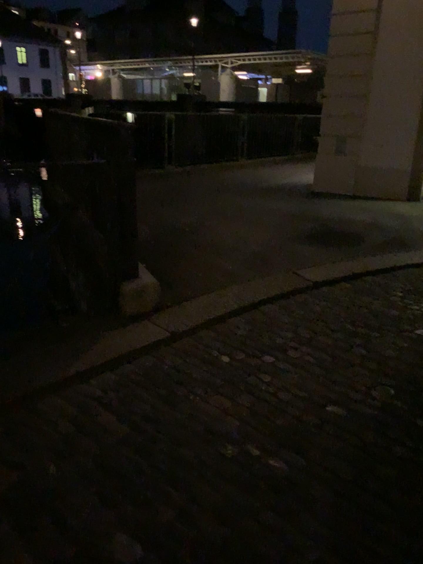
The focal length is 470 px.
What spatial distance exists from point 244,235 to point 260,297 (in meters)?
1.47

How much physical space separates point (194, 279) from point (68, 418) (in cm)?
178

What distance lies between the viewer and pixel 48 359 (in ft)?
8.43

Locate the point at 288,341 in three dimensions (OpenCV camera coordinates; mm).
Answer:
(482, 406, 2877)

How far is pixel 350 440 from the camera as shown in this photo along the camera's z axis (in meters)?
1.98

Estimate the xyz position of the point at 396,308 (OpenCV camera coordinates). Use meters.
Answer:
(1.31, 0.23, 3.28)

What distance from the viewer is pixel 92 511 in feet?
5.36

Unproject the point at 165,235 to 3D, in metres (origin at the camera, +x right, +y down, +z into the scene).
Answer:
(-0.46, -0.41, 4.75)

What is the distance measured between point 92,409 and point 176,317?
1041 mm

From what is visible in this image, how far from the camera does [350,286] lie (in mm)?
3715

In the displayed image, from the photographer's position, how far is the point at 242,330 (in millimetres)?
3033

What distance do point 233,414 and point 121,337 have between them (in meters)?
0.96

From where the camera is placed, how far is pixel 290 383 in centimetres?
243

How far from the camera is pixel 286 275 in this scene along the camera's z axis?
3.92 metres

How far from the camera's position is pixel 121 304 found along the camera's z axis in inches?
121

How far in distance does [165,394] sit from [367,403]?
3.25 feet

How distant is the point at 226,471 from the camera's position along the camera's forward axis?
181 cm
